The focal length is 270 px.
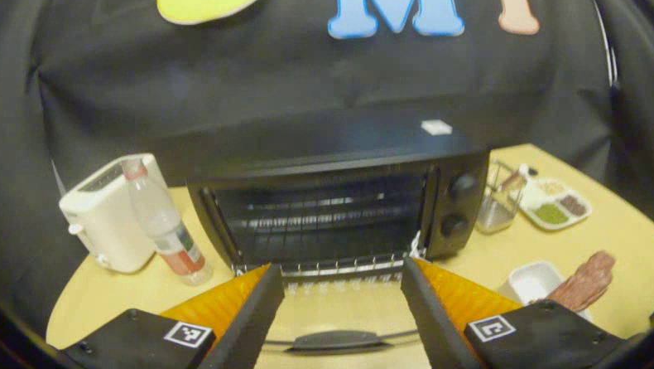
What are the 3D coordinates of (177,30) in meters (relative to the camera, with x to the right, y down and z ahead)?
(-0.347, -0.377, 0.431)

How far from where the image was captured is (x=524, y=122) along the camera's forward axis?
0.63 metres

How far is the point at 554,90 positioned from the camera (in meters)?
0.57

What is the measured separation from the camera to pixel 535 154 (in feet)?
1.95

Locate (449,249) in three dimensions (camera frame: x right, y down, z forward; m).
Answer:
(0.157, 0.100, 0.311)

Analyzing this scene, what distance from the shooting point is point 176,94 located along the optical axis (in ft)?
1.70

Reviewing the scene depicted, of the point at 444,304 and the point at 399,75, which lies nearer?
the point at 444,304

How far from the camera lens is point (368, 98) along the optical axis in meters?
0.57

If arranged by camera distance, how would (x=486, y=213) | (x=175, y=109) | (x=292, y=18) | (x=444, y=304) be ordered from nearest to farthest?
(x=444, y=304)
(x=486, y=213)
(x=292, y=18)
(x=175, y=109)

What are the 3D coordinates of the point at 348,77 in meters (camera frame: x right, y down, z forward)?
(0.046, -0.268, 0.542)

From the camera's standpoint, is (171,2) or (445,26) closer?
(171,2)

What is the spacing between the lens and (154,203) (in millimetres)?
265

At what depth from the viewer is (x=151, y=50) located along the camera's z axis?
447 millimetres

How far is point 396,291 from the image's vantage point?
29.8 cm

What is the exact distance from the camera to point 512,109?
60.1 cm

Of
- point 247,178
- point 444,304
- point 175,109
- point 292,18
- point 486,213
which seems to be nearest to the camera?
point 444,304

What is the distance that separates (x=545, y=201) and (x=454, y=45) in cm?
45.9

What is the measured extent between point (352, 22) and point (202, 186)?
492 millimetres

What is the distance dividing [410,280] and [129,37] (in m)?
0.75

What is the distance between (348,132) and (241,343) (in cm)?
30.4

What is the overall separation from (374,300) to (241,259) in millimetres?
177

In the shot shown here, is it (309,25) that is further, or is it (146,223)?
(309,25)

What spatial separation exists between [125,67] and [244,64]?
331 mm
